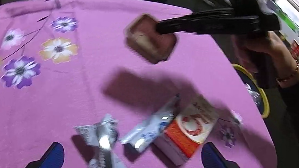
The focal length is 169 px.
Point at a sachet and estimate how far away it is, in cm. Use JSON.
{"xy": [150, 129], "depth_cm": 21.9}
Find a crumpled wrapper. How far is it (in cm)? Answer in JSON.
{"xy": [103, 151], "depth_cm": 17.0}
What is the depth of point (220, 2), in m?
0.771
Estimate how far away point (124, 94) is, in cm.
27.1
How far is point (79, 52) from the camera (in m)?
0.294
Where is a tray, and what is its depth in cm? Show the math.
Location: (147, 41)
Edge pixels: (130, 23), (170, 55)
Span in the image = √((170 − 130)² + (55 − 23)²) = 51 px
Actual span ≈ 7.3 cm
Depth = focal length × actual span / span in the image = 169 × 7.3 / 51 = 24.2 cm
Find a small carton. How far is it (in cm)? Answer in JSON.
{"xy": [186, 134], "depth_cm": 21.5}
